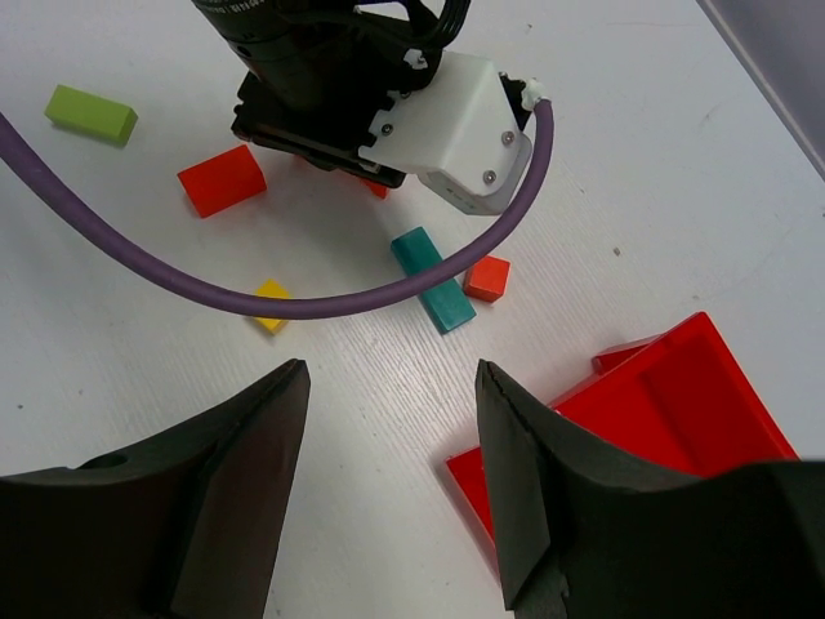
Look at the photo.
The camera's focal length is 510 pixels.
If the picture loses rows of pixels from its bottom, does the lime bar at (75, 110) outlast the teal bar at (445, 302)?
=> Yes.
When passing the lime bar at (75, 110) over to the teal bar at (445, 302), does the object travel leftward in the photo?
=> No.
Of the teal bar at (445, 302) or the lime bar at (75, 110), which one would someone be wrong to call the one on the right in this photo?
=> The lime bar.
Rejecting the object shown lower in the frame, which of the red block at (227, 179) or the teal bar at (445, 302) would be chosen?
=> The red block.
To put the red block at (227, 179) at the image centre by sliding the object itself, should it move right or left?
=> Right.
